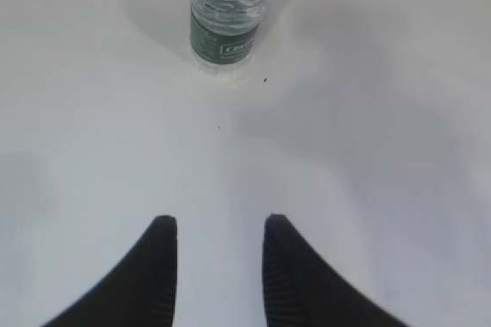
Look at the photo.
gripper advance to level with the bottle: 0.223 m
sideways and up-down fingertip shift to the bottle: 0.009 m to the right, 0.045 m up
